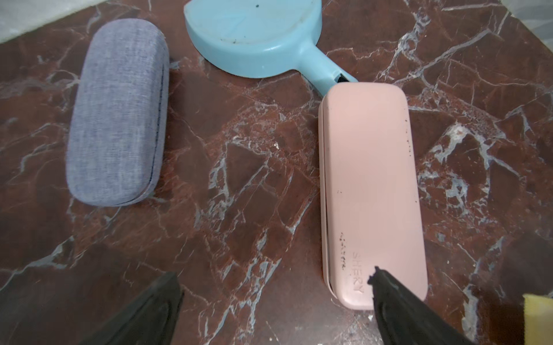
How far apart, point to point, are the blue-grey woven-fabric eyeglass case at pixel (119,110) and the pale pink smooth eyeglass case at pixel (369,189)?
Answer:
20.0 cm
